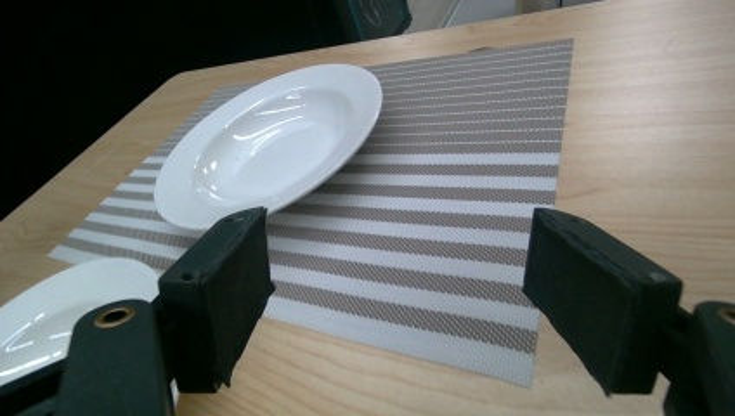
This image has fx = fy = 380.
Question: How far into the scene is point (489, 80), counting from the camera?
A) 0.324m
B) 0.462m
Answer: A)

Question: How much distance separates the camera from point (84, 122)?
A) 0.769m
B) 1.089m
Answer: B)

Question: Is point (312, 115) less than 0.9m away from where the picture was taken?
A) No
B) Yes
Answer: B)

